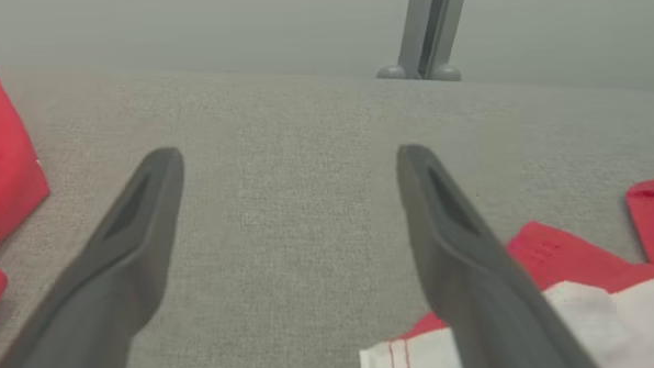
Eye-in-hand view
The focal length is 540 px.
Q1. How much farther than the surface at [209, 209] is the surface at [104, 6] from the camera?
A) 37.6 cm
B) 61.5 cm
A1. A)

Q2. quick q: the surface at [246, 357] farther from cam than the surface at [455, 242]?
A) Yes
B) No
A2. A)

Q3. Is the surface at [1, 310] farther from the camera than the surface at [232, 18], or is it the other way around?
A) the surface at [1, 310]
B) the surface at [232, 18]
A3. B)

